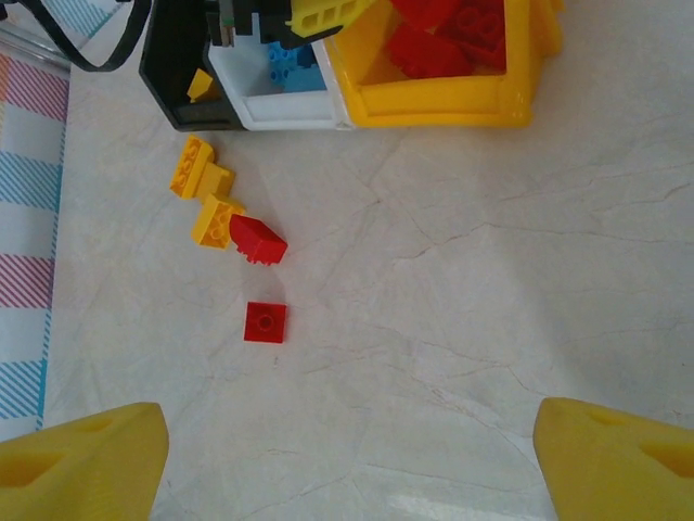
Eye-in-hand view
Input: Which one is deeper in the image, the black container at (174, 75) or the white container at (277, 109)?
Output: The black container
Input: Which is farther out, the yellow-orange container at (435, 106) or the yellow lego at (201, 86)?
Output: The yellow lego
Input: Quick one: depth of pixel (214, 312)? A rough figure will do. Say it as you would aloud.
Output: Forty-two centimetres
Input: What's the z-distance of pixel (535, 350) from the camera? A rough figure will do. Say it as you would aloud.
Output: Twenty-four centimetres
